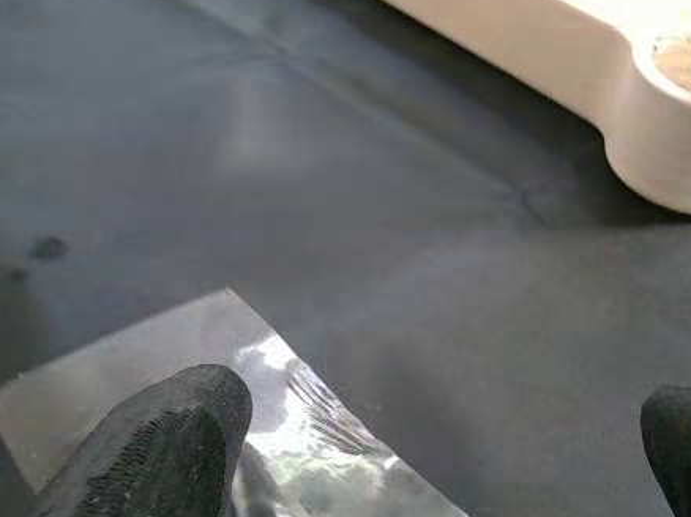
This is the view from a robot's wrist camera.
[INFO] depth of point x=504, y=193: 211 mm
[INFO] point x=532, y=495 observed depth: 132 mm
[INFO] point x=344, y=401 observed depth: 150 mm
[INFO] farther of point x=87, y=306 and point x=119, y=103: point x=119, y=103
